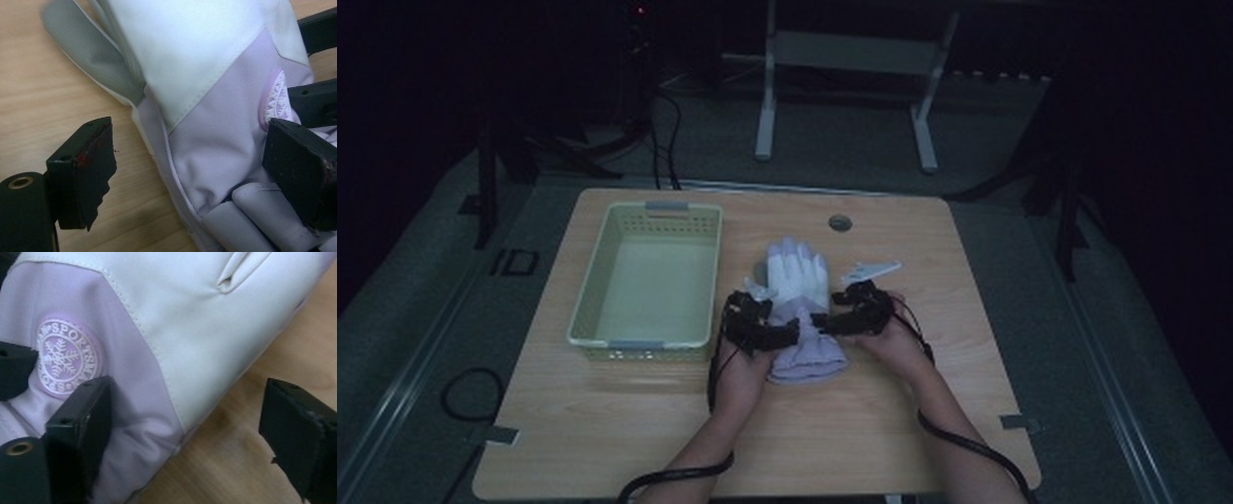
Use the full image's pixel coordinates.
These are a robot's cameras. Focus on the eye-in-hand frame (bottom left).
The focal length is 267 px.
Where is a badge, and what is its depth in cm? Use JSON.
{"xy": [67, 357], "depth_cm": 9.8}
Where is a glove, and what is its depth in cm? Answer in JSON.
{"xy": [157, 324], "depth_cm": 9.3}
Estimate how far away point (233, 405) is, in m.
0.128
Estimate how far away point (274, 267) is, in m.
0.092
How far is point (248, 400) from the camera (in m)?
0.128
